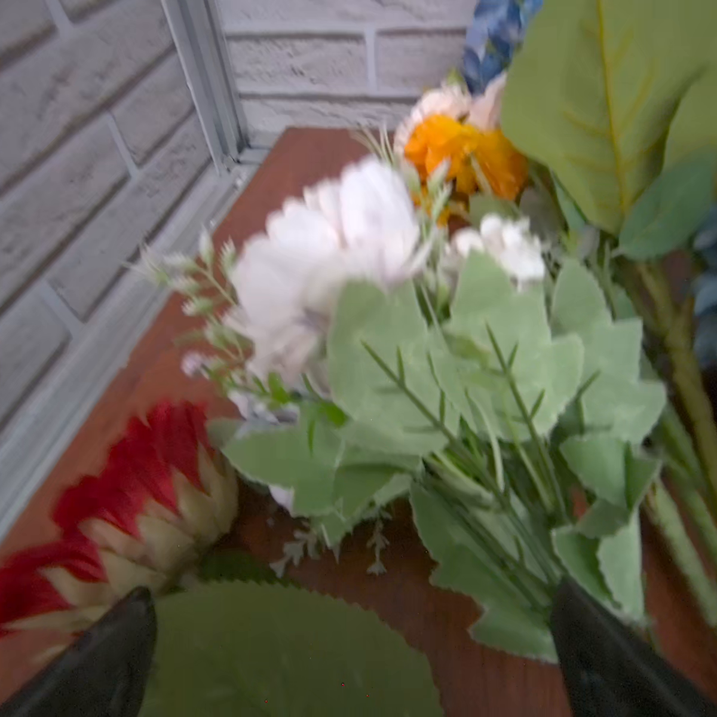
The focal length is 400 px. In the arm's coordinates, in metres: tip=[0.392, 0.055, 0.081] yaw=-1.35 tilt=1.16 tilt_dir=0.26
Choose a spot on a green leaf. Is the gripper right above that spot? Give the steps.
Green leaf: at (289, 652)
Going straight down, the gripper lands at: (363, 636)
Offset right in the picture ≈ -0.021 m
Offset up in the picture ≈ -0.005 m
Picture right, in the arm's axes = (cos(yaw), sin(yaw)) = (cos(-1.35), sin(-1.35)) = (0.219, -0.976)
Picture up, in the arm's axes = (-sin(yaw), cos(yaw)) = (0.976, 0.219)
Move = offset right × picture right + offset up × picture up = -0.021 × (0.219, -0.976) + (-0.005) × (0.976, 0.219) = (-0.009, 0.019) m
New position = tip + move = (0.392, 0.055) + (-0.009, 0.019) = (0.383, 0.074) m
Distance to move = √((-0.009)² + 0.019²) = 0.021 m
Lined up (within 0.02 m)? 0.021 ≥ 0.02, so no
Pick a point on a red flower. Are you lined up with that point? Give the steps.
Red flower: at (116, 515)
Going straight down, the gripper lands at: (363, 636)
Offset right in the picture ≈ -0.068 m
Offset up in the picture ≈ 0.023 m
Picture right, in the arm's axes = (cos(yaw), sin(yaw)) = (cos(-1.35), sin(-1.35)) = (0.219, -0.976)
Picture up, in the arm's axes = (-sin(yaw), cos(yaw)) = (0.976, 0.219)
Move = offset right × picture right + offset up × picture up = -0.068 × (0.219, -0.976) + 0.023 × (0.976, 0.219) = (0.008, 0.071) m
New position = tip + move = (0.392, 0.055) + (0.008, 0.071) = (0.400, 0.126) m
Distance to move = √(0.008² + 0.071²) = 0.071 m
Lined up (within 0.02 m)? 0.071 ≥ 0.02, so no
